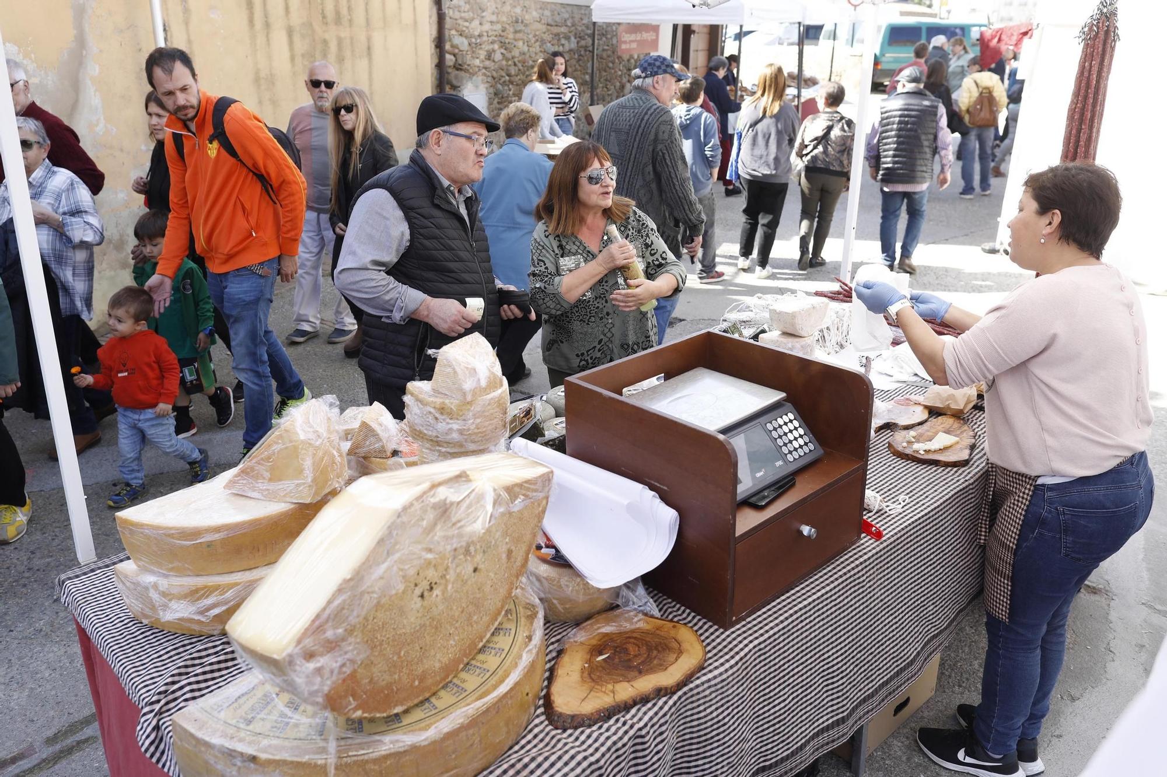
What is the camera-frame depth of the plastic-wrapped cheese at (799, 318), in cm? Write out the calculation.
Opposite edges: (768, 313), (827, 313)
True size across the line of sight ≈ 20.6 cm
Size in the image = 827 − 768 = 59 px
Focal length ≈ 870 px
Depth = focal length × true size / size in the image = 870 × 20.6 / 59 = 303.8 cm
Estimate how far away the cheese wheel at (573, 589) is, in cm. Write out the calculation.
Opposite edges: (525, 574), (616, 601)
True size across the line of sight ≈ 19.5 cm
Size in the image = √((616 − 525)² + (601 − 574)²) = 95 px
Depth = focal length × true size / size in the image = 870 × 19.5 / 95 = 178.6 cm
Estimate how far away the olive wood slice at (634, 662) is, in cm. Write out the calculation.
Opposite edges: (543, 704), (701, 640)
True size across the line of sight ≈ 33.3 cm
Size in the image = √((701 − 543)² + (704 − 640)²) = 170 px
Depth = focal length × true size / size in the image = 870 × 33.3 / 170 = 170.4 cm
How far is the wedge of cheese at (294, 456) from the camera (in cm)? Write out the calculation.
Opposite edges: (230, 478), (348, 478)
True size across the line of sight ≈ 23.5 cm
Size in the image = 348 − 230 = 118 px
Depth = focal length × true size / size in the image = 870 × 23.5 / 118 = 173.3 cm
